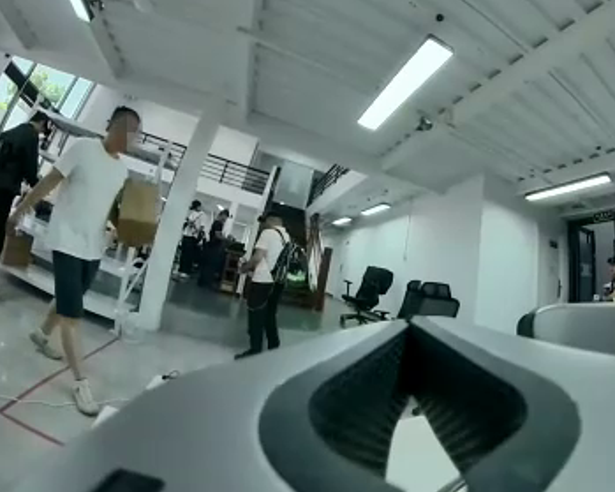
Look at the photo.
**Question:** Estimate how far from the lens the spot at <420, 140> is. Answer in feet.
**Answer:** Roughly 9 feet

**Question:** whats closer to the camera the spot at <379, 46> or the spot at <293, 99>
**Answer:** The spot at <379, 46>

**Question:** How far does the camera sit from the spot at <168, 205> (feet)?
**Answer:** Roughly 11 feet

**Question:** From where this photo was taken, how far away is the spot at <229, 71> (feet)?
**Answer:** Roughly 9 feet

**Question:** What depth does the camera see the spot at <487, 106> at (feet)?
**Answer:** Roughly 6 feet

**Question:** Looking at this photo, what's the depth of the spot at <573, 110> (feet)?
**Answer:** Roughly 5 feet

